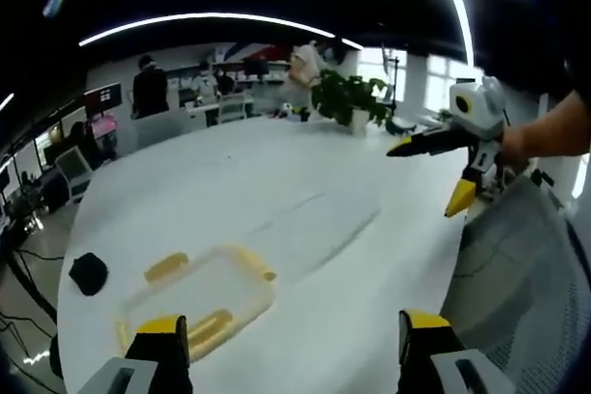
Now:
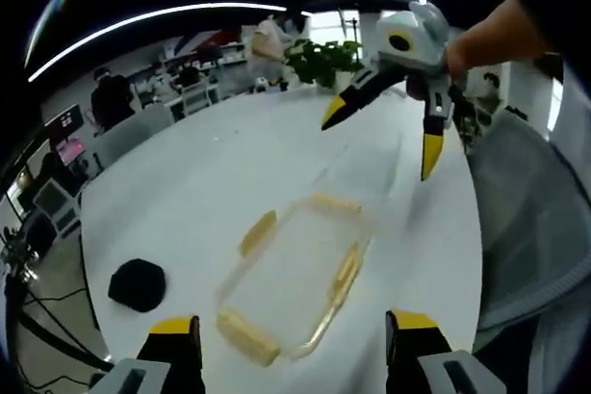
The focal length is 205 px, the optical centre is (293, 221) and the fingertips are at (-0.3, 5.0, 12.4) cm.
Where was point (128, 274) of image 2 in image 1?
[84, 263]
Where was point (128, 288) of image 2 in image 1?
[81, 273]
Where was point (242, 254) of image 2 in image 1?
[147, 280]
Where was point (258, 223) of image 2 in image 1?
[165, 259]
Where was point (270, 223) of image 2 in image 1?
[179, 263]
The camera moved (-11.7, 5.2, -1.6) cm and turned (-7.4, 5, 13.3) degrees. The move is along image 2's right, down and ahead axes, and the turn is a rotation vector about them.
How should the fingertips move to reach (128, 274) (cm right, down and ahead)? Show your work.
Same point in image 1: (84, 263)
Lens distortion: too large to triangulate
Depth by eye ~ 18.1 cm
Right of the camera ~ -19.9 cm
Down from the camera ~ 6.4 cm
From the fingertips = (right, down, depth) - fingertips = (-19.9, 6.4, 18.1) - (-0.3, 5.0, 12.4) = (-19.6, 1.4, 5.7) cm
Would the fingertips close on that exact spot? no
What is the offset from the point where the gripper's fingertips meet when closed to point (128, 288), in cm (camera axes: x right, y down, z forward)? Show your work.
Same point in image 1: (81, 273)
Lens distortion: too large to triangulate
Depth by eye ~ 17.2 cm
Right of the camera ~ -19.4 cm
Down from the camera ~ 7.9 cm
From the fingertips = (right, down, depth) - fingertips = (-19.4, 7.9, 17.2) - (-0.3, 5.0, 12.4) = (-19.1, 2.9, 4.8) cm
Would the fingertips close on that exact spot? no
